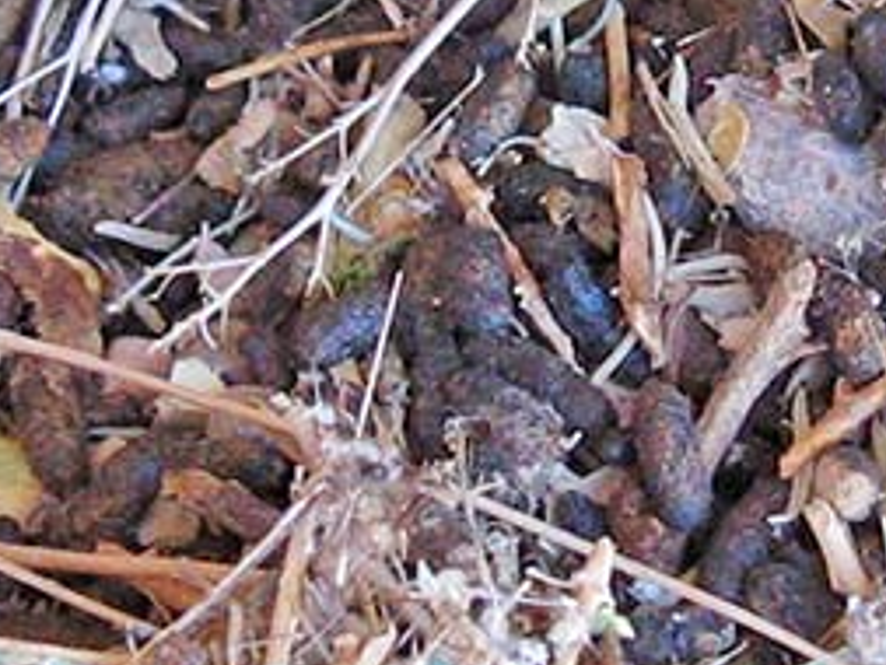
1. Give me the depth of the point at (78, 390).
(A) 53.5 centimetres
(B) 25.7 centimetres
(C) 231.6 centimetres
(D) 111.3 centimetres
B
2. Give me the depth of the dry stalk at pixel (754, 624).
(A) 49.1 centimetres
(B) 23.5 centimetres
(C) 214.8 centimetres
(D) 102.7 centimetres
B
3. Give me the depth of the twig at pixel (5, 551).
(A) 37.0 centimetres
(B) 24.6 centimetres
B
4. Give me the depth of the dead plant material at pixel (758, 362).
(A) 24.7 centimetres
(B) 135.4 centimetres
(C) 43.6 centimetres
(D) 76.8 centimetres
A
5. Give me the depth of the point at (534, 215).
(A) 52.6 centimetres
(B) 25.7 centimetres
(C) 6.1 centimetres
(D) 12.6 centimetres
B
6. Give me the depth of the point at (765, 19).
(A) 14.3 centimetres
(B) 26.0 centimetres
B
